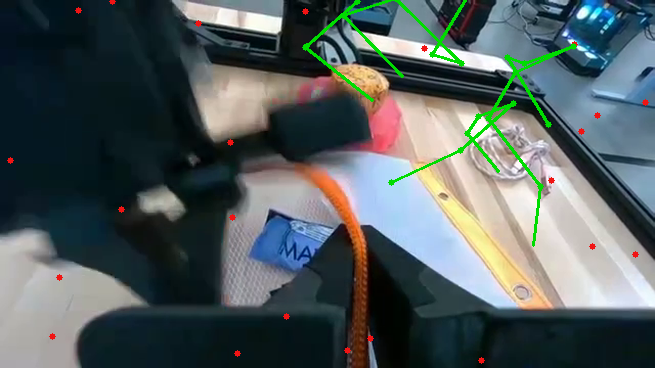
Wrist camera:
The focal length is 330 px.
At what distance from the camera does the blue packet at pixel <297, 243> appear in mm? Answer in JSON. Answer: {"estimate_mm": 249}
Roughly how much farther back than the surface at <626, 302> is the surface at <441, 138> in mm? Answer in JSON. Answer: {"estimate_mm": 119}
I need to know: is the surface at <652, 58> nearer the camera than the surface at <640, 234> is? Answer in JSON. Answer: {"estimate": false}
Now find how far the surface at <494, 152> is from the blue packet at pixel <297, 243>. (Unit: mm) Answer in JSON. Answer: {"estimate_mm": 283}
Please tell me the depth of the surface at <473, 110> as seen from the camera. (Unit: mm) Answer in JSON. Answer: {"estimate_mm": 475}
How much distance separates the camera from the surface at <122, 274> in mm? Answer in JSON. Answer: {"estimate_mm": 134}
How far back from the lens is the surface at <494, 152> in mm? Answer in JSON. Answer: {"estimate_mm": 398}
